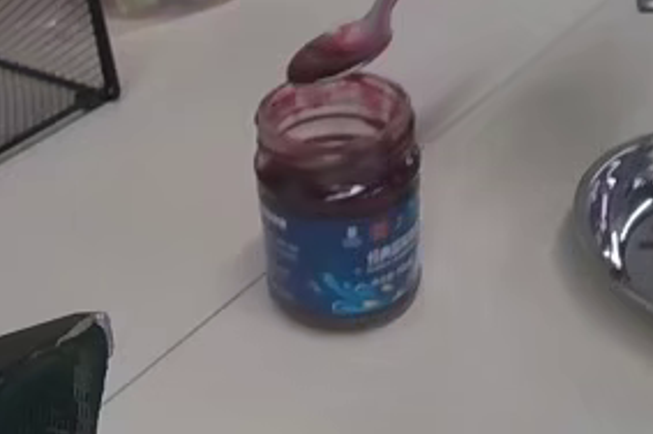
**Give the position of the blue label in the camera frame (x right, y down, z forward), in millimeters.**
(-6, 2, 306)

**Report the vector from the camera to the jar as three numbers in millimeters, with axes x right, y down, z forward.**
(-4, -31, 290)

